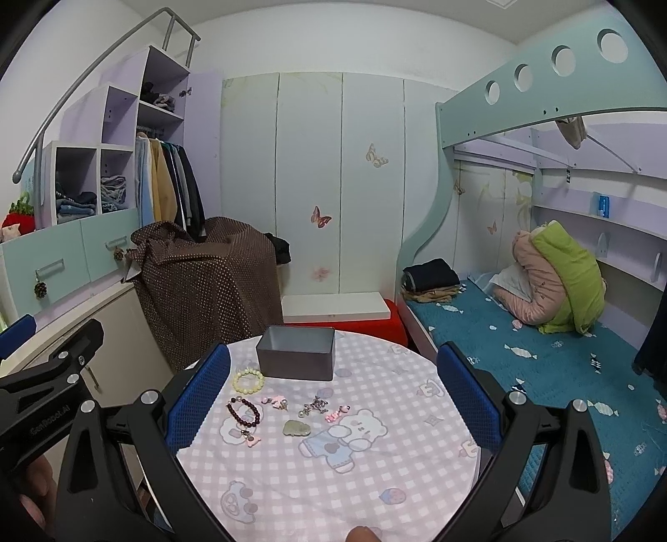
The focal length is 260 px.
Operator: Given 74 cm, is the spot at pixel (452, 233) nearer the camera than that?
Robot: No.
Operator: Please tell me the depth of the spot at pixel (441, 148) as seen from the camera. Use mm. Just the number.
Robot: 1397
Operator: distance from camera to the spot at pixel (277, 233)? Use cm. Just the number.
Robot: 156.1
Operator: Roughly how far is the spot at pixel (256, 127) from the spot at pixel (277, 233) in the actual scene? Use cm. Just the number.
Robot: 69.1
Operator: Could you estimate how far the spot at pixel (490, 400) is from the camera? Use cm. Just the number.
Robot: 6.4
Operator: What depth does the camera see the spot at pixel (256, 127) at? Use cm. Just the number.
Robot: 135.2
